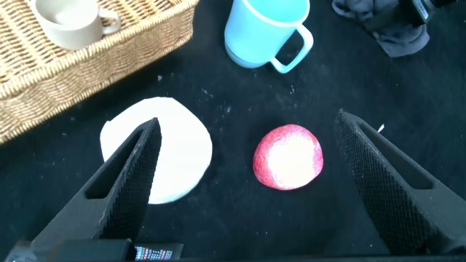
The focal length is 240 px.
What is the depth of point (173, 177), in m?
0.223
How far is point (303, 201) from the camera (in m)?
0.274
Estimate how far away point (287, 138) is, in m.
0.231
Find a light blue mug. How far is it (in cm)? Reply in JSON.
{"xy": [264, 20], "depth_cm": 22.6}
